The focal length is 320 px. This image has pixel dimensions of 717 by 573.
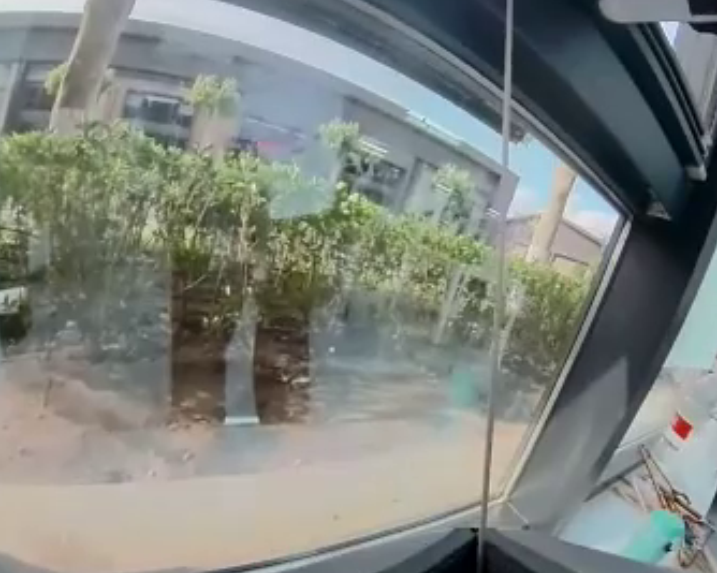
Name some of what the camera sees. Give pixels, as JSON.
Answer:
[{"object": "thin pull cord", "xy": [505, 134]}, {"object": "window glass", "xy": [205, 318]}]

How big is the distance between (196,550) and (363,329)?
1.131 ft

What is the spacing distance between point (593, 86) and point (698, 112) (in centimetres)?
22.0

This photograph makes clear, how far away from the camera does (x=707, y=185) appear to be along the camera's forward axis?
0.919 feet

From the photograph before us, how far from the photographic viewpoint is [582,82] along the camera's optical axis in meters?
0.21

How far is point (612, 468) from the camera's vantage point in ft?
2.08

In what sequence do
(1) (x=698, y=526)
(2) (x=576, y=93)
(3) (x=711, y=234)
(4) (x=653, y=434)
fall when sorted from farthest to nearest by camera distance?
(4) (x=653, y=434)
(1) (x=698, y=526)
(3) (x=711, y=234)
(2) (x=576, y=93)

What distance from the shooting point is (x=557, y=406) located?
0.44 m

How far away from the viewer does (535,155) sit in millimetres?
322

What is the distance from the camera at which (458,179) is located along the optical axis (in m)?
0.32

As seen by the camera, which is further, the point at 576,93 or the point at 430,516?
the point at 430,516

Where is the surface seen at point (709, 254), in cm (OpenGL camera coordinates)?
(44.8, 7.8, -28.0)

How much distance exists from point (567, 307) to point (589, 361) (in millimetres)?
95

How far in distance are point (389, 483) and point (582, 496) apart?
0.34 metres

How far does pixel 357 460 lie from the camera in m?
0.38

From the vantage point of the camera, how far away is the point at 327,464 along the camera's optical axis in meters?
0.36

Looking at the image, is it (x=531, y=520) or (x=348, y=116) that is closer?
(x=348, y=116)

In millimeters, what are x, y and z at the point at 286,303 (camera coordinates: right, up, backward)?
(-64, -14, -305)
